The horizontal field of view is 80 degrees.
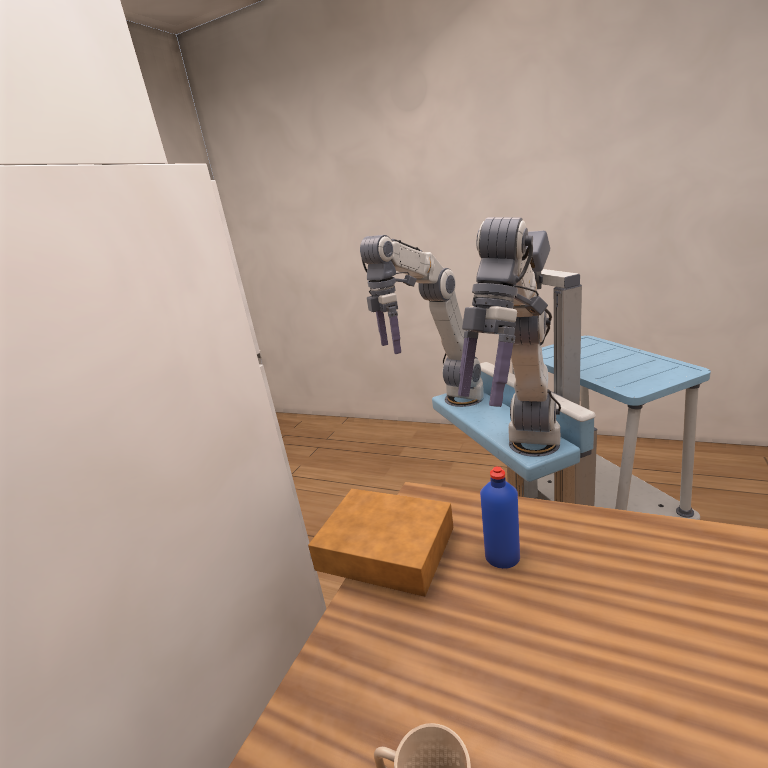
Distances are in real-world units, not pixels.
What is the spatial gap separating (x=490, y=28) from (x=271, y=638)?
3.07 metres

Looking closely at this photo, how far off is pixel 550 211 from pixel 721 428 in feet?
5.68

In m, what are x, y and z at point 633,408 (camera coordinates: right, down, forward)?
(0.699, 0.069, 1.288)

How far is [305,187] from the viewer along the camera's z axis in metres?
3.34

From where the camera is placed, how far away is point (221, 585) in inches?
39.67

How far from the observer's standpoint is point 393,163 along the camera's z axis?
302.8 cm

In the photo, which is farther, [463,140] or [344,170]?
[344,170]

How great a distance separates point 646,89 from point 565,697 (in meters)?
2.83

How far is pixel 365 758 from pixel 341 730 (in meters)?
0.05

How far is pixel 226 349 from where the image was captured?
999 millimetres

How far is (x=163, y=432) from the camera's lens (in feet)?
2.82

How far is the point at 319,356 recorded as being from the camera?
3.91 meters

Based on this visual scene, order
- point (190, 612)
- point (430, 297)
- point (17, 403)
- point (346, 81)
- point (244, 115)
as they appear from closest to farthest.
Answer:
1. point (17, 403)
2. point (190, 612)
3. point (430, 297)
4. point (346, 81)
5. point (244, 115)

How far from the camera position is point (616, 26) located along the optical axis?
2.32 metres

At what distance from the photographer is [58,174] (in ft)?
2.23

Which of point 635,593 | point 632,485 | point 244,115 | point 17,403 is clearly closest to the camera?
point 17,403

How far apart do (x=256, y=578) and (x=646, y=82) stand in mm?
2898

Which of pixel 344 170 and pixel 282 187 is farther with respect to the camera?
pixel 282 187

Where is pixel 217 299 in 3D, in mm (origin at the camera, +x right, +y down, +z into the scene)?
(-352, -178, 971)

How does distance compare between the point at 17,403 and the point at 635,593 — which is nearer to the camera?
the point at 17,403

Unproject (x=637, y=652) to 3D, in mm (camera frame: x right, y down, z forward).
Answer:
(396, 419, 718)

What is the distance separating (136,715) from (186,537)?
0.31m

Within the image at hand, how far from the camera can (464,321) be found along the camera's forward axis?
0.72m
